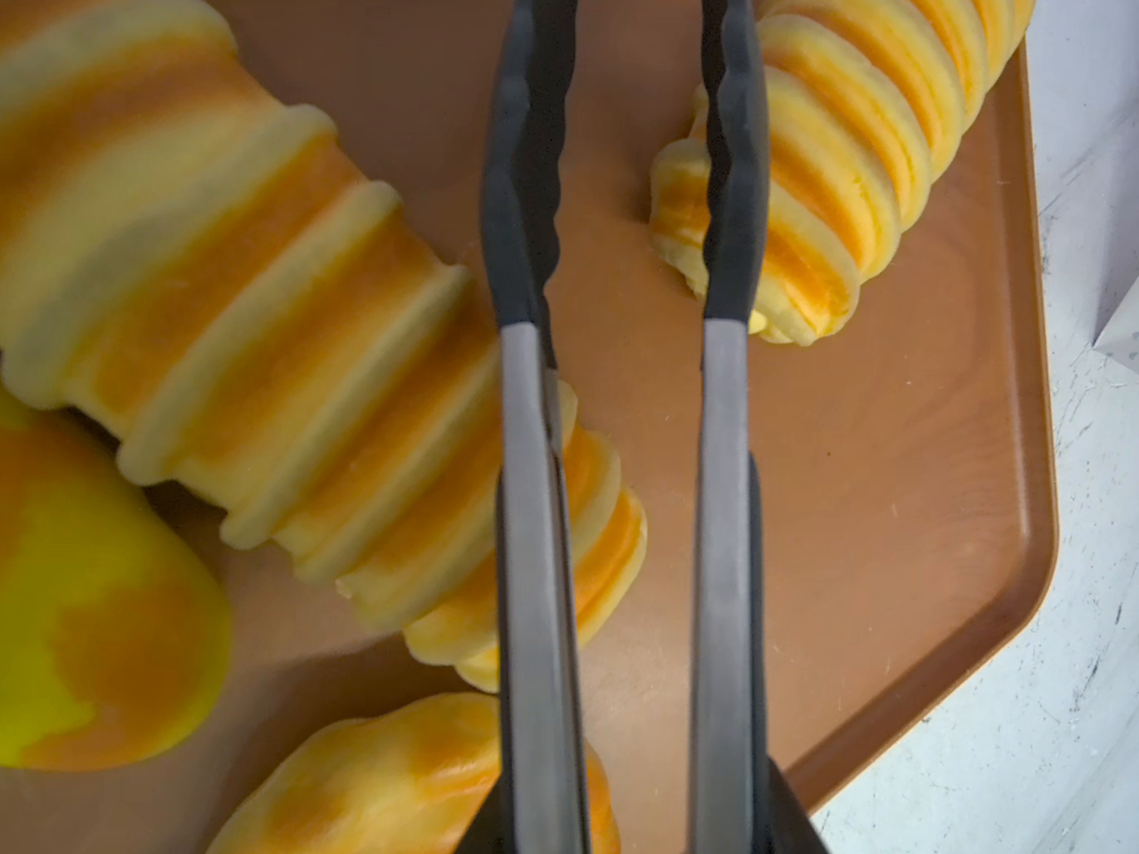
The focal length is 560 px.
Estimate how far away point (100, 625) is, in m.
0.091
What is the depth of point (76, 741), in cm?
9.1
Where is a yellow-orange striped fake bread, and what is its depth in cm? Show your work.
Location: (117, 219)
Edges: (104, 425), (319, 111)
Size in the image = sqrt((319 - 104)^2 + (425 - 111)^2) = 381 px
Real size ≈ 5.8 cm
Distance = focal length * real size / size in the image = 560 * 5.8 / 381 = 8.5 cm
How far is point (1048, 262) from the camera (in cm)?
25.0
